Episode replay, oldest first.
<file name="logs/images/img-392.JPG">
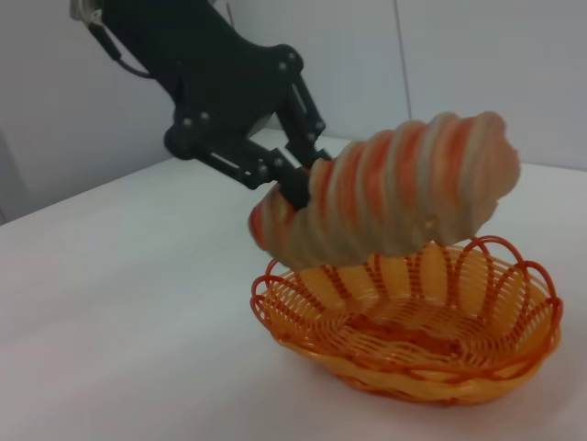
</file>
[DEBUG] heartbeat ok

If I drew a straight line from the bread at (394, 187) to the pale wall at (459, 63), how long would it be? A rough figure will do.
roughly 40 centimeters
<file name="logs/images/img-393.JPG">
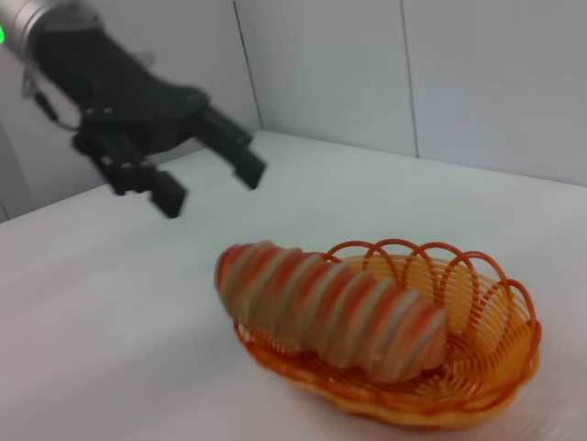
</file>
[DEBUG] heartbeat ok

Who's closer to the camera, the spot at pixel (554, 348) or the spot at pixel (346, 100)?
The spot at pixel (554, 348) is nearer the lens.
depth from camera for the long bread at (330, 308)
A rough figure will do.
The camera is 33 centimeters from the long bread at (330, 308).
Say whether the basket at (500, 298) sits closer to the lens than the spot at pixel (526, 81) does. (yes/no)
Yes.
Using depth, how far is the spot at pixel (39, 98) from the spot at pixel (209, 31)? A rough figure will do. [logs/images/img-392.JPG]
I get 69 centimeters.
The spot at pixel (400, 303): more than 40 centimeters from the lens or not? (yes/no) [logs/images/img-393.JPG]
No.
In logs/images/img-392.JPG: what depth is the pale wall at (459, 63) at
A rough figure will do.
I'd say 60 centimeters.
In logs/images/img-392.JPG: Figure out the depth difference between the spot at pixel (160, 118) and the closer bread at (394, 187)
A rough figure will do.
70 centimeters more distance.
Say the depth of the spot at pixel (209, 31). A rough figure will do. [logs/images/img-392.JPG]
That's 27 centimeters.
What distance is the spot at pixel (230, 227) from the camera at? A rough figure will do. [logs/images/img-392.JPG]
About 63 centimeters from the camera.
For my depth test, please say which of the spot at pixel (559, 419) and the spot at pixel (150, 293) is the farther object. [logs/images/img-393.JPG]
My answer is the spot at pixel (150, 293).
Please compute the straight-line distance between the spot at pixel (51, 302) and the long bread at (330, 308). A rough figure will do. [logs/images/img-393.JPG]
Around 35 centimeters.
